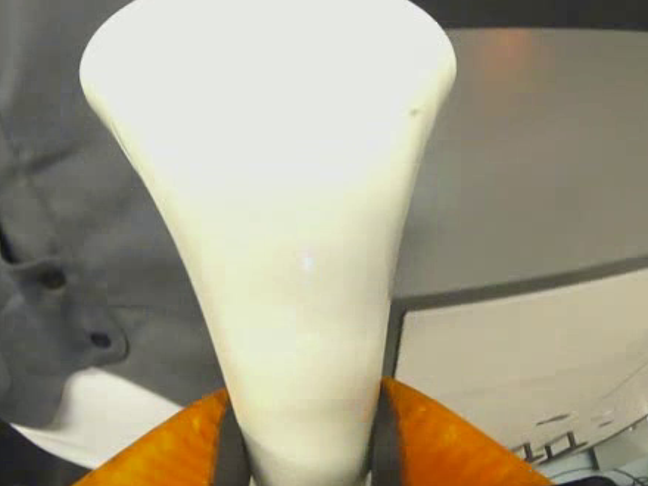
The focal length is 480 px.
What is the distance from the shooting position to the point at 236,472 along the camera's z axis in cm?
9.9

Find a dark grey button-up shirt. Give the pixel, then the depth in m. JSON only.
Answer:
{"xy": [2, 72], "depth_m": 0.188}

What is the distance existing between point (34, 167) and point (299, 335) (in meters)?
0.20

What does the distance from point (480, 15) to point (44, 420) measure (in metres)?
1.09

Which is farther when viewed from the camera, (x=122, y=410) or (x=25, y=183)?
(x=122, y=410)

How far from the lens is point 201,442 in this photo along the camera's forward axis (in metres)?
0.11

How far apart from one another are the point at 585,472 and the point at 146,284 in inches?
52.22

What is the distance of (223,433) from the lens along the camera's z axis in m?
0.12

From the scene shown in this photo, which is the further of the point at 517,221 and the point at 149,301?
the point at 149,301

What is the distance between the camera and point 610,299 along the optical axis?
0.24 m

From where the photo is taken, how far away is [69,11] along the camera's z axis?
6.92 inches

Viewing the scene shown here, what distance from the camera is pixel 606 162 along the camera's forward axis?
265mm

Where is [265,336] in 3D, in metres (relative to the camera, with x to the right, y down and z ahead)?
(-0.014, 0.026, 0.114)

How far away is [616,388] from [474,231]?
0.39m

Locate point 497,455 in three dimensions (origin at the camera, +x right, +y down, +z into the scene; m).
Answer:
(0.041, 0.059, 0.099)

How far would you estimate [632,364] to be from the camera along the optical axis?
381 millimetres

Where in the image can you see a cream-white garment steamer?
(274,234)

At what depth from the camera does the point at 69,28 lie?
181 millimetres

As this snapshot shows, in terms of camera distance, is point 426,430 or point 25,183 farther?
point 25,183
